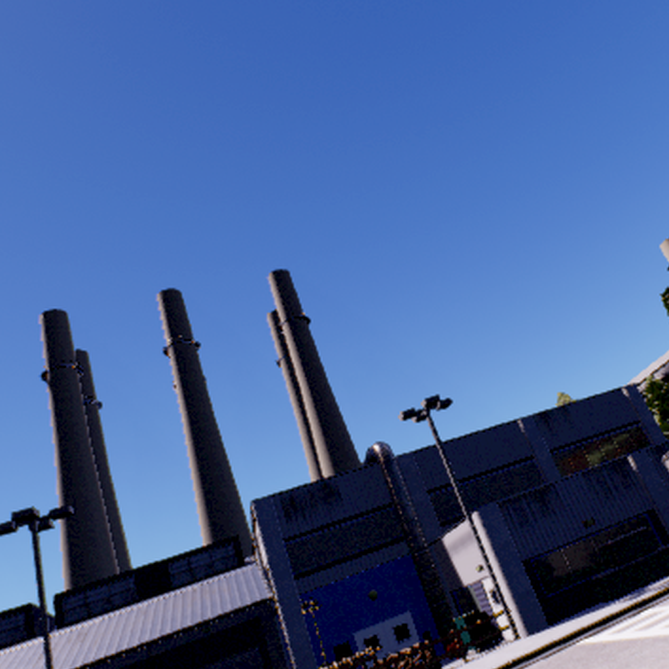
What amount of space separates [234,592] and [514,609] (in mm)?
16336

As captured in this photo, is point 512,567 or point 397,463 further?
point 397,463

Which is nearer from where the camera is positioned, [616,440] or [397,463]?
[397,463]

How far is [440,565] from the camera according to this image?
30.8 m

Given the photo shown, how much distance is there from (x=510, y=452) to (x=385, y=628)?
39.1 ft

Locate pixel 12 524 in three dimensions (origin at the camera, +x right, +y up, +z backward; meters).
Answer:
(-10.97, -6.65, -22.61)

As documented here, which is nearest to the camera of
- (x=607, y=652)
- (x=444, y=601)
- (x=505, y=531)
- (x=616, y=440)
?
(x=607, y=652)

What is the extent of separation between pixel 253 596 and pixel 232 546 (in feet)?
30.3

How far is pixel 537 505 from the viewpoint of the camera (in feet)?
81.7

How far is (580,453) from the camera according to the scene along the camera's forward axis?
3501 centimetres

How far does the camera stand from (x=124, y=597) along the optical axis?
38.7 meters

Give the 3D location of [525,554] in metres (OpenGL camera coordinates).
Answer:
(7.90, -9.03, -23.87)

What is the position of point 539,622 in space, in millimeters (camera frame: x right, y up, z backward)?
(7963, -11148, -22453)

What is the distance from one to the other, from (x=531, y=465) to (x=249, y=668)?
1965 cm

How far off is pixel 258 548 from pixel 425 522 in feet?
38.6

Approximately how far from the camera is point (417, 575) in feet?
98.6

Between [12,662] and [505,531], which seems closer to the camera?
[505,531]

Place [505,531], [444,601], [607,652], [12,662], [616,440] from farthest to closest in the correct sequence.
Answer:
[616,440], [12,662], [444,601], [505,531], [607,652]

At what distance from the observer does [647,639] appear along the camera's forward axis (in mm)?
13981

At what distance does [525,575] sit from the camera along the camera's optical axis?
23265mm

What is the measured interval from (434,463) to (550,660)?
17056 millimetres

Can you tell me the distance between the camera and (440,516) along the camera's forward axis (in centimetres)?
3243

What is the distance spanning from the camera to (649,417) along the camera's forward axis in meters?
36.3
